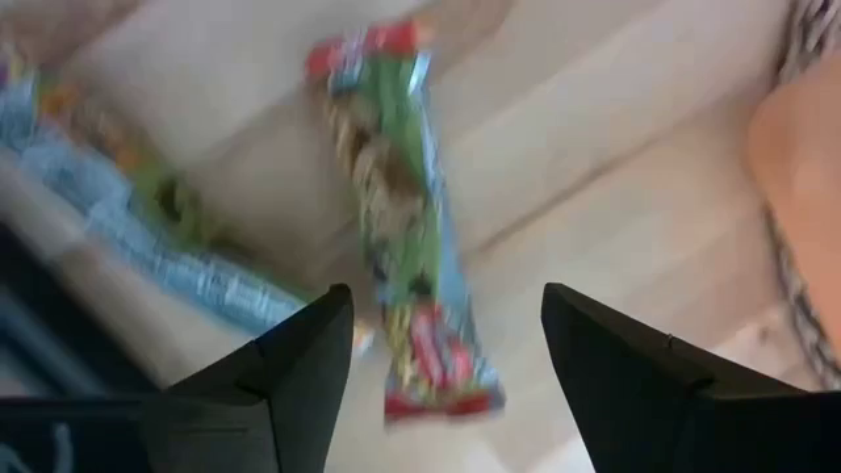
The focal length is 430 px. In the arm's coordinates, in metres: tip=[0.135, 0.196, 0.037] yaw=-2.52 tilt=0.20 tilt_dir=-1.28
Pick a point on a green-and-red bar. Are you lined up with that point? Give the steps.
Green-and-red bar: at (400, 209)
Going straight down, the gripper lands at: (448, 282)
Gap right in the picture ≈ -0.014 m
Gap up in the picture ≈ 0.021 m
Picture right, in the arm's axes = (cos(yaw), sin(yaw)) = (cos(-2.52), sin(-2.52)) = (-0.813, -0.582)
Picture up, in the arm's axes = (-sin(yaw), cos(yaw)) = (0.582, -0.813)
Move = gap right · picture right + gap up · picture up = -0.014 · (-0.813, -0.582) + 0.021 · (0.582, -0.813) = (0.024, -0.009) m
Target = tip + move = (0.135, 0.196) + (0.024, -0.009) = (0.159, 0.187) m
Length of the move = √(0.024² + (-0.009)²) = 0.026 m
Lined up (within 0.02 m)? 0.026 ≥ 0.02, so no
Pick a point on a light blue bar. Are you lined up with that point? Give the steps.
Light blue bar: at (157, 237)
Going straight down, the gripper lands at: (448, 282)
Gap right in the picture ≈ -0.082 m
Gap up in the picture ≈ 0.016 m
Picture right, in the arm's axes = (cos(yaw), sin(yaw)) = (cos(-2.52), sin(-2.52)) = (-0.813, -0.582)
Picture up, in the arm's axes = (-sin(yaw), cos(yaw)) = (0.582, -0.813)
Move = gap right · picture right + gap up · picture up = -0.082 · (-0.813, -0.582) + 0.016 · (0.582, -0.813) = (0.076, 0.035) m
Target = tip + move = (0.135, 0.196) + (0.076, 0.035) = (0.211, 0.231) m
Length of the move = √(0.076² + 0.035²) = 0.084 m
Lined up (within 0.02 m)? 0.084 ≥ 0.02, so no
